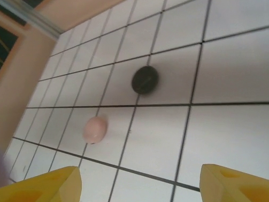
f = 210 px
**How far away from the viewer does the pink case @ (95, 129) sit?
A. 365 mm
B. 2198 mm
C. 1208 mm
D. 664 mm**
A. 365 mm

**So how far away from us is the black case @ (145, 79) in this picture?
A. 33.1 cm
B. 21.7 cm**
A. 33.1 cm

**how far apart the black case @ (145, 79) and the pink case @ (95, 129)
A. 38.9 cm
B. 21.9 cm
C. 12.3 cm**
C. 12.3 cm

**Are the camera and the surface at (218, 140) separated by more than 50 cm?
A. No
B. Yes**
A. No

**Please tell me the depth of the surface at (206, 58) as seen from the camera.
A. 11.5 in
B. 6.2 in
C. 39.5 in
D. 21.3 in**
A. 11.5 in

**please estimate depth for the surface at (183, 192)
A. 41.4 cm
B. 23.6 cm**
B. 23.6 cm

